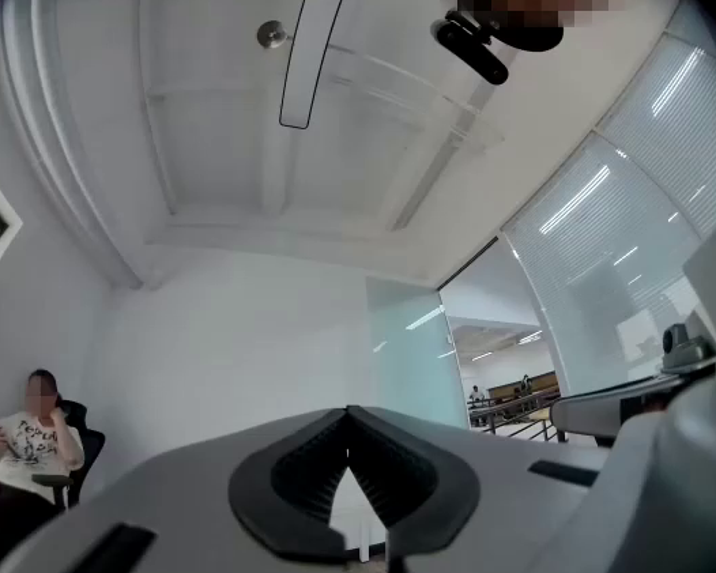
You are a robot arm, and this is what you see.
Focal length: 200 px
Tell me the distance from the camera to the spot at pixel (168, 410). Report lengths in centimeters. Reply in plain English.
92 cm from the camera.
From the camera, how far is the spot at pixel (459, 233) in centimeters? Reply in plain English.
206 cm, roughly.
How much farther from the camera is the spot at pixel (494, 264) than the spot at pixel (365, 335) in centimeters? Reply in plain English.
The spot at pixel (494, 264) is farther by 164 cm.
Length of the straight line joining the spot at pixel (459, 233) and the spot at pixel (357, 177) in centimeters? Reply in plain English.
132 cm
If you measured straight from the spot at pixel (237, 192) to the spot at pixel (168, 410) with a ruler, what would you get in centimeters? Reply in plain English.
Roughly 233 cm in a straight line.
Find the depth of the spot at pixel (237, 192). Report lengths in centimeters. Reply in plain English.
214 cm.
